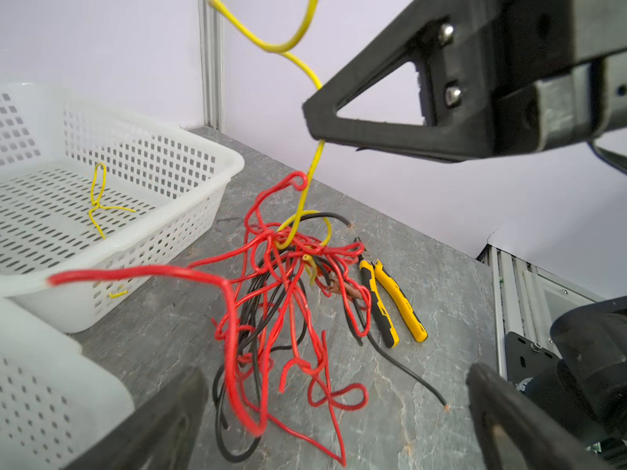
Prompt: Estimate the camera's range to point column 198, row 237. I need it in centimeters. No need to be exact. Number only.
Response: 37

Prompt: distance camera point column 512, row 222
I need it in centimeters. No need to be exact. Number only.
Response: 49

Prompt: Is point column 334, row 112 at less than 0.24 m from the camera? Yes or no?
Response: yes

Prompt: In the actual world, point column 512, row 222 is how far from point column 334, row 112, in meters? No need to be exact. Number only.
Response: 0.53

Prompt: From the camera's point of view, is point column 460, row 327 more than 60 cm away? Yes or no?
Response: no

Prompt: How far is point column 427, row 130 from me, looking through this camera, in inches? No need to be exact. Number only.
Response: 4

